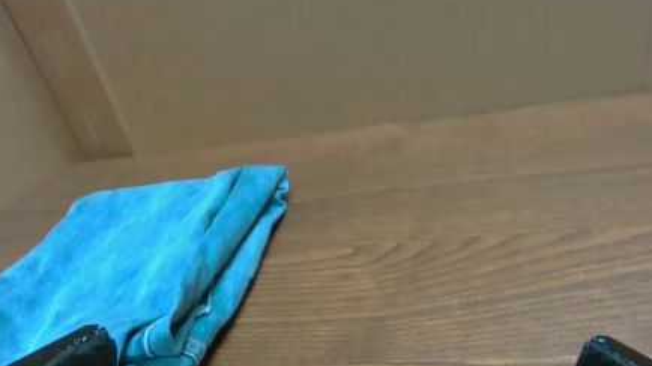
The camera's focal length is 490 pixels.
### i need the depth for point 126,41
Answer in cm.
62.6

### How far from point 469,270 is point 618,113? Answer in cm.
29.8

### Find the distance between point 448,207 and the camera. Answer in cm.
43.2

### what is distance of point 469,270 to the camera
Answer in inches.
14.0

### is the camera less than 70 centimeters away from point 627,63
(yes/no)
yes

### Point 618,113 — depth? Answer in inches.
20.1

